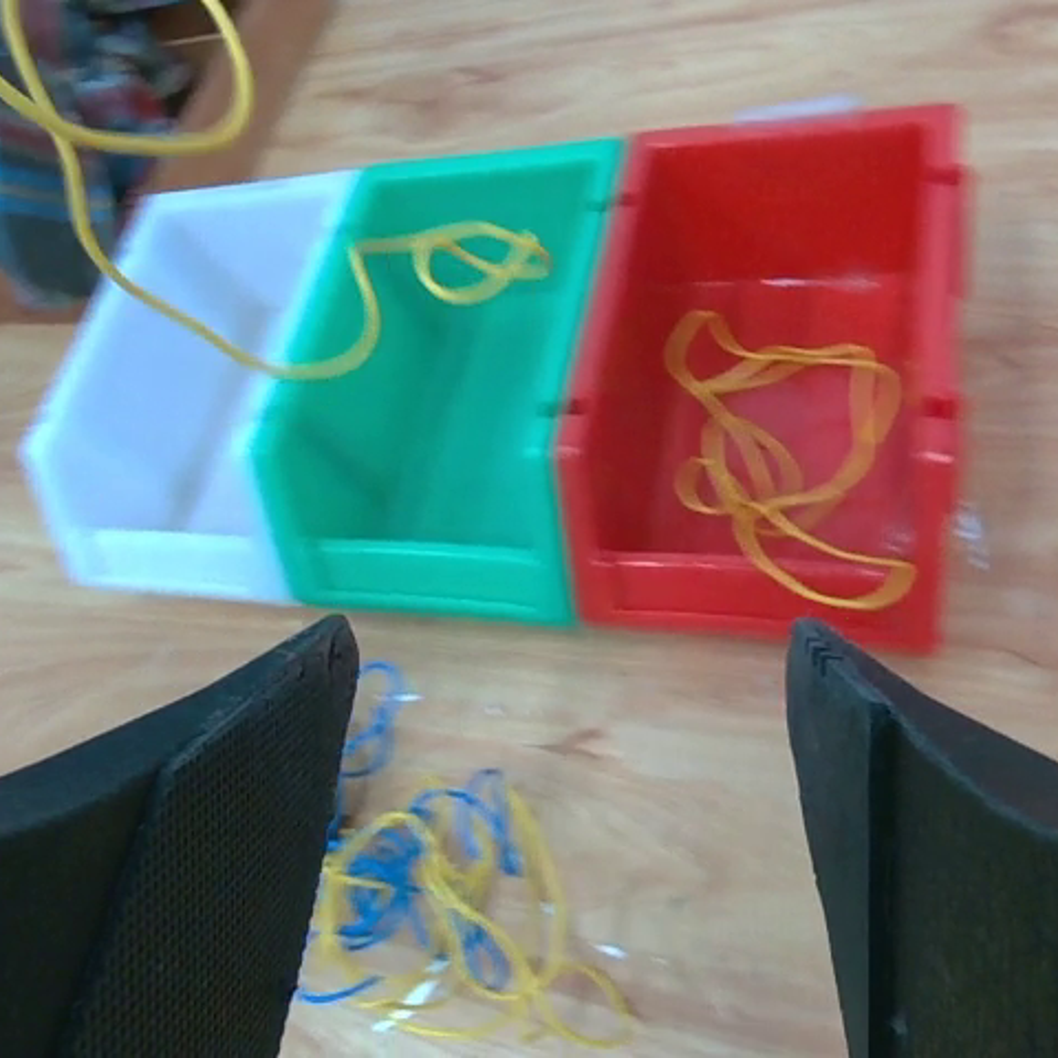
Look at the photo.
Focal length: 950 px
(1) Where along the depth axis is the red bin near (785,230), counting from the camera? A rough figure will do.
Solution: Approximately 15 inches.
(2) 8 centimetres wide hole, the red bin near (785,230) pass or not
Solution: No.
